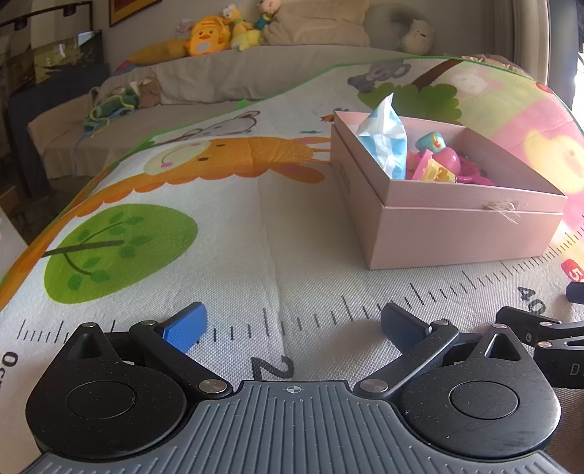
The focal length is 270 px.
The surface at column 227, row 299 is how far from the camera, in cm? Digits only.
16.6
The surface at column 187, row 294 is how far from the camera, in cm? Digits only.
16.8
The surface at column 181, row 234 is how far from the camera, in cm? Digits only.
22.0
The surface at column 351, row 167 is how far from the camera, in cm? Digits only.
22.4
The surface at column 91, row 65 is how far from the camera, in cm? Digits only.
143.8
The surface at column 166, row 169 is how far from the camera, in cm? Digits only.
33.5
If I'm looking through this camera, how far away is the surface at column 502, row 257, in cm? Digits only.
18.4
